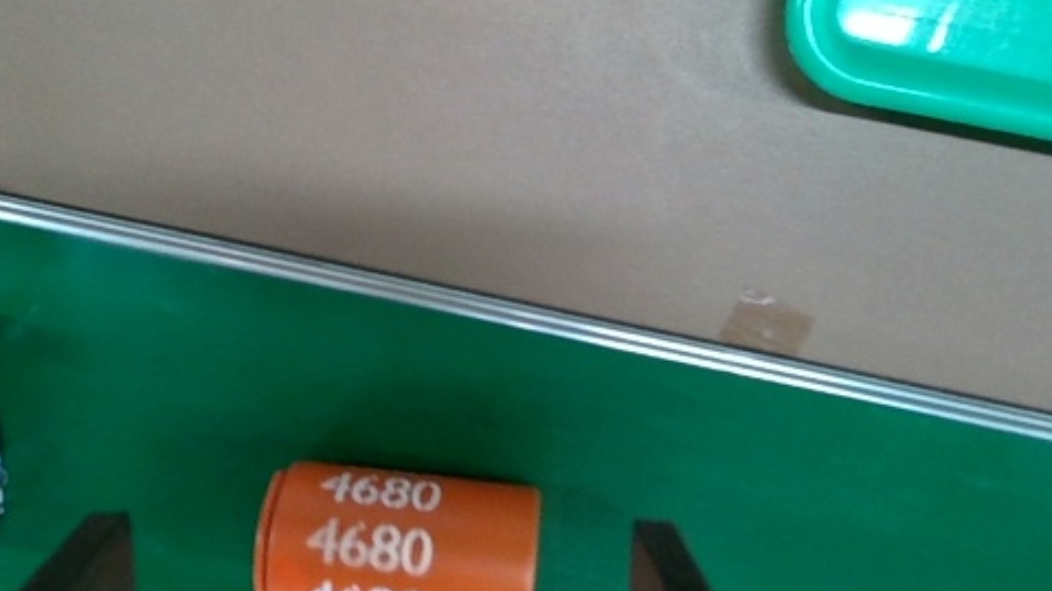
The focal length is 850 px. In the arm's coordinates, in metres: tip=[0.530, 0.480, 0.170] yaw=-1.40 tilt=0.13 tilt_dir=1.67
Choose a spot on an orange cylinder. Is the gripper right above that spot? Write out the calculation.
Orange cylinder: at (398, 554)
Going straight down, the gripper lands at: (451, 386)
Gap right in the image ≈ -0.011 m
Gap up in the image ≈ -0.038 m
Image right, in the arm's axes = (cos(yaw), sin(yaw)) = (cos(-1.40), sin(-1.40)) = (0.170, -0.985)
Image up, in the arm's axes = (-sin(yaw), cos(yaw)) = (0.985, 0.170)
Move = gap right * image right + gap up * image up = -0.011 * (0.170, -0.985) + (-0.038) * (0.985, 0.170) = (-0.039, 0.004) m
Goal = tip + move = (0.530, 0.480) + (-0.039, 0.004) = (0.491, 0.484) m
Distance to move = sqrt((-0.039)^2 + 0.004^2) = 0.039 m
Lined up (within 0.02 m)? 0.039 >= 0.02, so no
